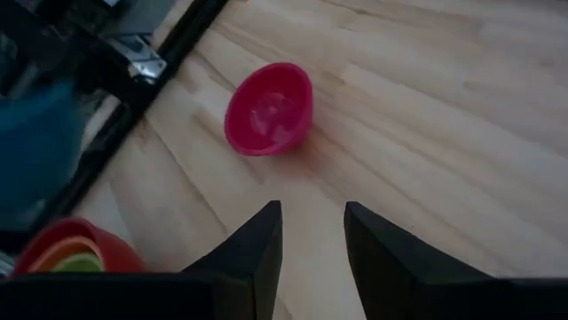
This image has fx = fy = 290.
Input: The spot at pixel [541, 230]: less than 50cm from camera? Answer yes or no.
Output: Yes.
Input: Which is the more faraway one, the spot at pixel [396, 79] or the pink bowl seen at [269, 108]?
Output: The pink bowl seen at [269, 108].
